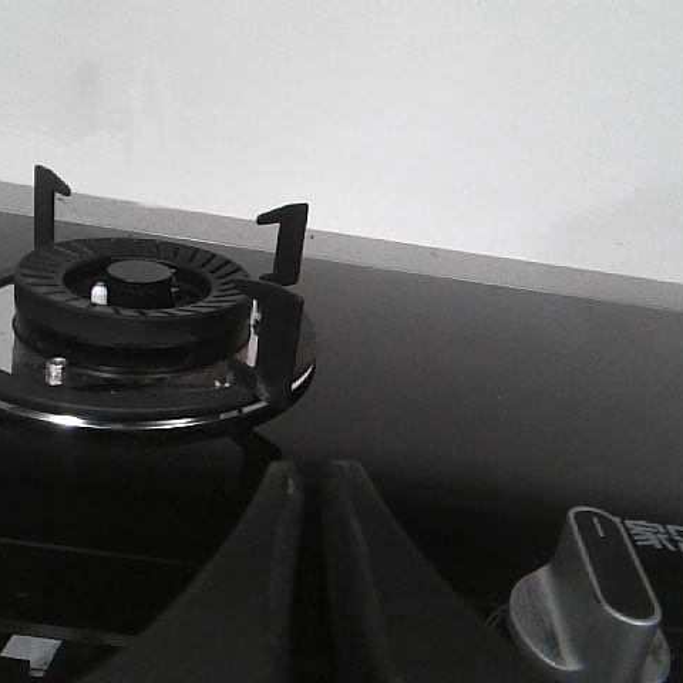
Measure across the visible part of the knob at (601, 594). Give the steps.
True span ~ 3.9 cm
Endpoints: (511, 594), (655, 594)
Apparent span = 655 - 511 = 144 px
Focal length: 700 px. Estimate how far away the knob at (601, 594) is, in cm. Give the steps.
Distance = focal length * true span / apparent span = 700 * 3.9 / 144 = 19.0 cm
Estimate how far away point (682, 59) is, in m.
0.537
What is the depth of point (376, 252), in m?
0.563
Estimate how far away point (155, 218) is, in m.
0.563
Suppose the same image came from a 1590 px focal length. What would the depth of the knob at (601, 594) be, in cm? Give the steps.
Distance = focal length * true span / apparent span = 1590 * 3.9 / 144 = 43.1 cm
